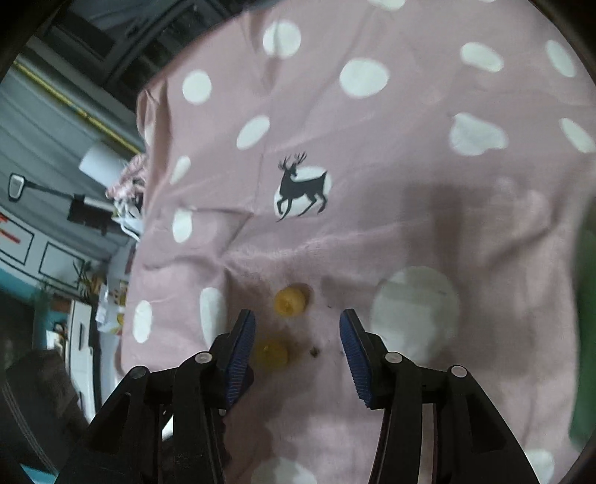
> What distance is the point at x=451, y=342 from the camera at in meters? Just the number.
0.122
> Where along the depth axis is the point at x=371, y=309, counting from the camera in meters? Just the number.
0.162
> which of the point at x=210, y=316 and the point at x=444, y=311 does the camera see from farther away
point at x=210, y=316
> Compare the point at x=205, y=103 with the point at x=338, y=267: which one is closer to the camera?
point at x=338, y=267
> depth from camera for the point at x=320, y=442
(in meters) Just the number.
0.134
